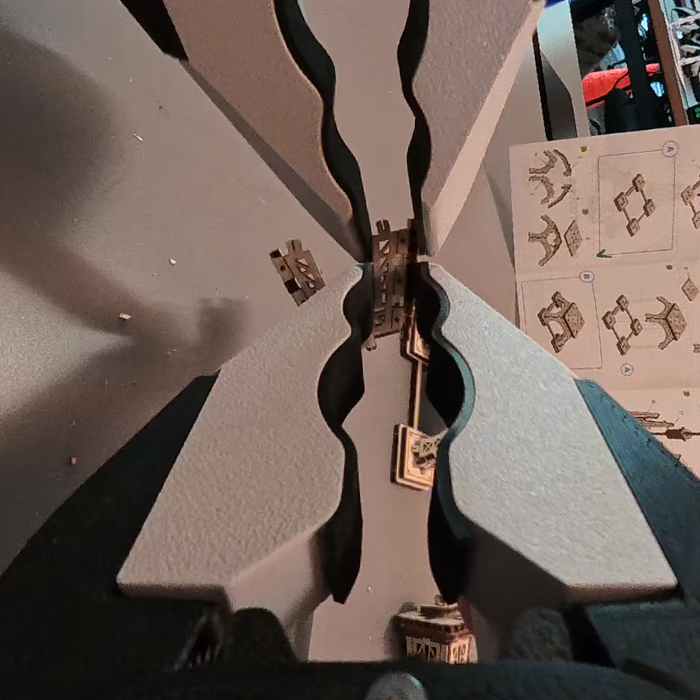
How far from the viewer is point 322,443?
8.3 cm

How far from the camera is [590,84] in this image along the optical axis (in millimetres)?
2640

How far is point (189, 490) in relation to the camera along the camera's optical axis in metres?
0.078

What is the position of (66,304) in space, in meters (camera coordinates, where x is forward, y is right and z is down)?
(0.151, -0.071, -0.012)

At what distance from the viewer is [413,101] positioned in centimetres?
10.7

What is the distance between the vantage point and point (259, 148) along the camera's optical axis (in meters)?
0.118

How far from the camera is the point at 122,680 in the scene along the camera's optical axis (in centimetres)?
5.9

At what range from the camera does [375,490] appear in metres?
0.235

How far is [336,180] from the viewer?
0.119m

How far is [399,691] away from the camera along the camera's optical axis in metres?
0.054
